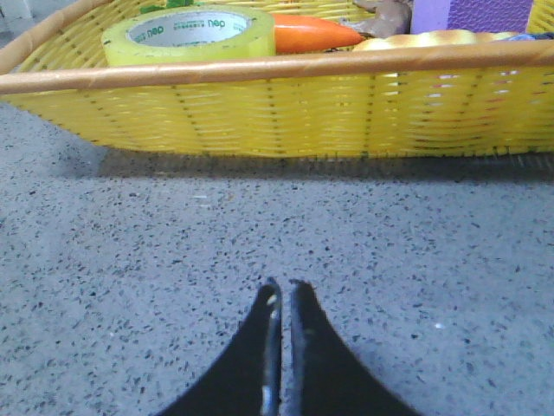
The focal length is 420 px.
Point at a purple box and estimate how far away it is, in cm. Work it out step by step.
Pixel: (434, 15)
Edges: (412, 16), (528, 16)
Apparent span = 528 - 412 = 116 px
Actual span ~ 8.4 cm
Depth = focal length * actual span / apparent span = 420 * 8.4 / 116 = 30.4 cm
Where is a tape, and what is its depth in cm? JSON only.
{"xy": [195, 32], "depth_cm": 31.3}
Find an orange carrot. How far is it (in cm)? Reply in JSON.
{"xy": [299, 34], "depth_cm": 34.3}
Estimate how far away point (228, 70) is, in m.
0.181
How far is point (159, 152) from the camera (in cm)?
26.6
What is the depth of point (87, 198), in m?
0.235
